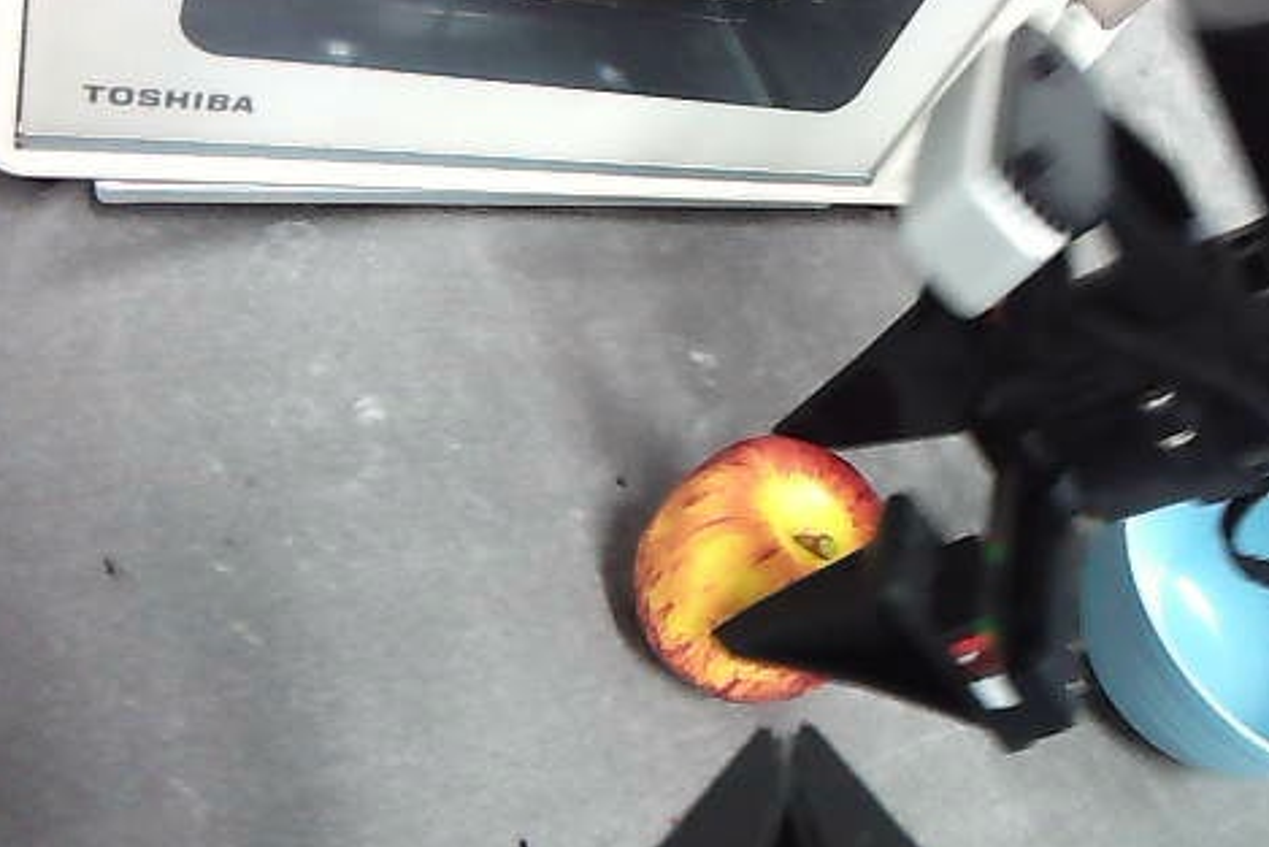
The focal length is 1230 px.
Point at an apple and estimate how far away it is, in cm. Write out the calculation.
Position in the image: (772, 510)
Edge pixels: (703, 684), (792, 440)
Size in pixels = sqrt((792 - 703)^2 + (684 - 440)^2) = 260 px
True size: about 7.4 cm
Depth = focal length * true size / size in pixels = 1230 * 7.4 / 260 = 35.0 cm
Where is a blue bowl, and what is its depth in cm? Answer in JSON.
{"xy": [1240, 677], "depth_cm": 47.8}
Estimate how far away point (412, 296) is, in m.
0.40
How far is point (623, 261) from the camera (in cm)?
45.5
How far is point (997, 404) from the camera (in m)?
0.30
